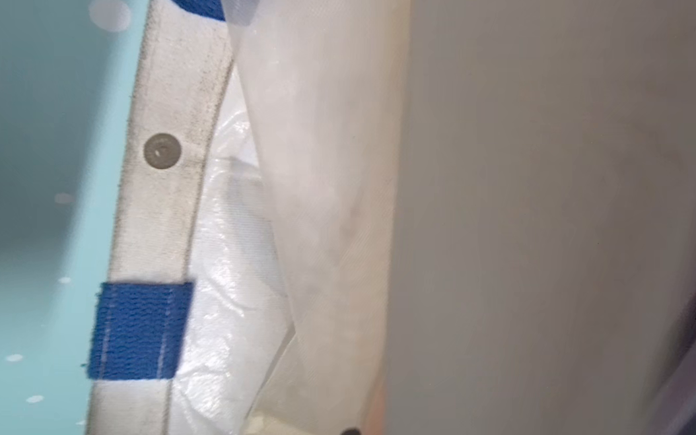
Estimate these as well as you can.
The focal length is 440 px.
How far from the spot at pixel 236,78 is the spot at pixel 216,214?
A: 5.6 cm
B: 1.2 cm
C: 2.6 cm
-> A
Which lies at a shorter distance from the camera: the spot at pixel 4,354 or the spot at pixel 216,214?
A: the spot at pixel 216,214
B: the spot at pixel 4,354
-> A
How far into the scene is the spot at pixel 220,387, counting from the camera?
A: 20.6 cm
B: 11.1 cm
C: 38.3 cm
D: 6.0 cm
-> A
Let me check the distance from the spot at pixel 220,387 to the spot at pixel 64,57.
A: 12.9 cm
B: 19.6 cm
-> B
